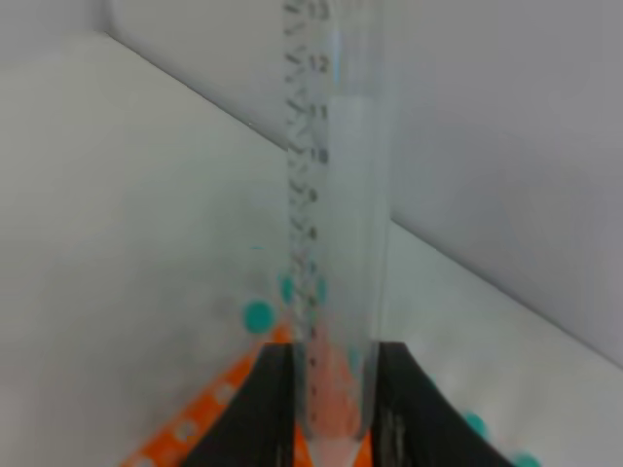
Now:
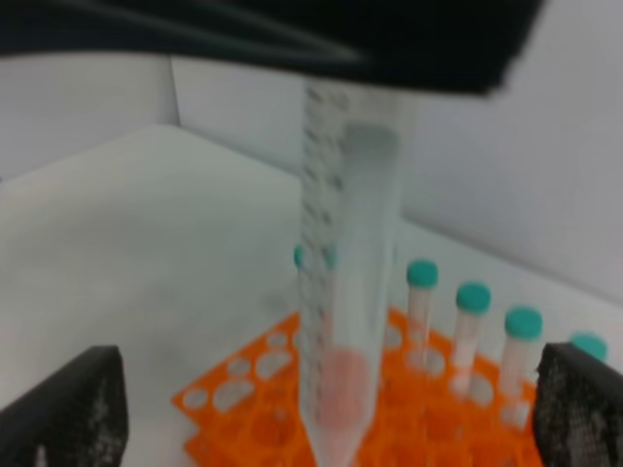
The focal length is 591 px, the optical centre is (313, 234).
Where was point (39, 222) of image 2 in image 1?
out of view
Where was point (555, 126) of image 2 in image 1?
[511, 148]
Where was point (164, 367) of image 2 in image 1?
[87, 382]
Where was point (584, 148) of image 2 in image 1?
[537, 176]
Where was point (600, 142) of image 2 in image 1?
[553, 175]
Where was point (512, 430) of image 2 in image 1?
out of view
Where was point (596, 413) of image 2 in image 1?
on the gripper
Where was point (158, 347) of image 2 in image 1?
[81, 356]
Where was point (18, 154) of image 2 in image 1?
out of view
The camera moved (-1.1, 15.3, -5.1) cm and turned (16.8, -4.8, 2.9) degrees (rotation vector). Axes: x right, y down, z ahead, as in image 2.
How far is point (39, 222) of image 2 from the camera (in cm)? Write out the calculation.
Same point in image 1: out of view, so can't triangulate
Depth by eye ≈ 66.5 cm
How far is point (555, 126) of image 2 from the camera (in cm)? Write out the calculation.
Same point in image 1: (511, 148)
Lens distortion: small
With the camera's turn undone = (511, 148) rotated by (-16.8, 4.8, -2.9) degrees = (567, 311)
Parallax in y = 311 - 126 = 185 px
Pixels from centre = 311 - 234 = 77 px
Depth = (focal length * move down - pixels from centre * move ahead) / parallax = (591 * 15.3 - 77 * (-5.1)) / 185 = (9042.3 - (-392.7)) / 185 = 9435 / 185 = 51.0 cm
